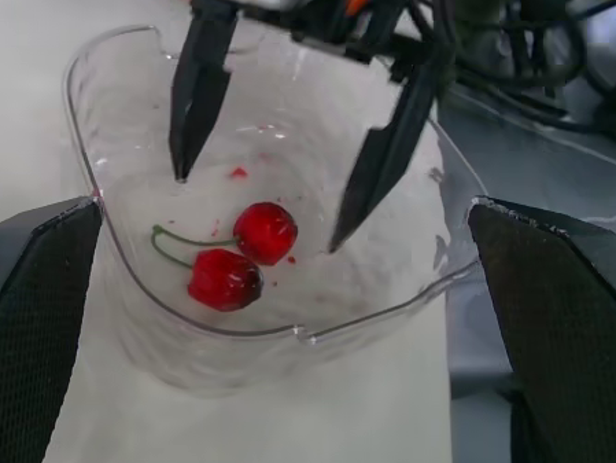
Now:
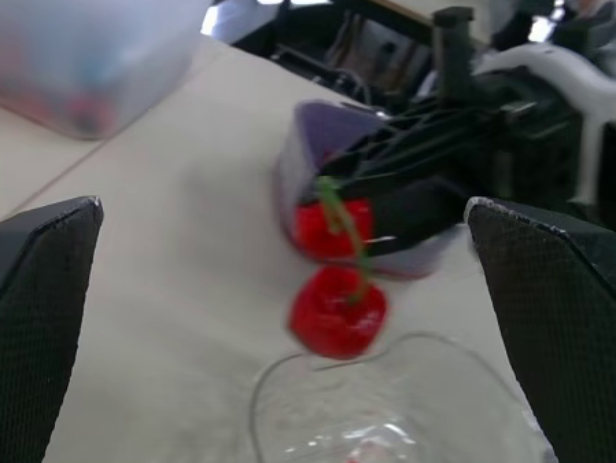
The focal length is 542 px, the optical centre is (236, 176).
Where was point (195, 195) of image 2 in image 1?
out of view
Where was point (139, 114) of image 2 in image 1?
out of view
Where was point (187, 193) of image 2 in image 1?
out of view
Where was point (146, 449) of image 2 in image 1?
[10, 168]
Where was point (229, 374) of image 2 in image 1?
[102, 99]
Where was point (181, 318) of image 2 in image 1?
[47, 55]
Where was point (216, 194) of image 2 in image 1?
out of view
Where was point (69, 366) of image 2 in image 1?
on the gripper
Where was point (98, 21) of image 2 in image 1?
out of view
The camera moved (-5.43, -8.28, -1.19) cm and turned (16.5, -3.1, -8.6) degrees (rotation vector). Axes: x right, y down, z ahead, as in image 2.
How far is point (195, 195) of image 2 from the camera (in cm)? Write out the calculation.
Match in image 1: out of view, so can't triangulate
Estimated depth: about 45.3 cm
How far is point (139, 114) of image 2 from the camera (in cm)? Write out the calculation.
Match in image 1: out of view, so can't triangulate
Estimated depth: about 51.2 cm
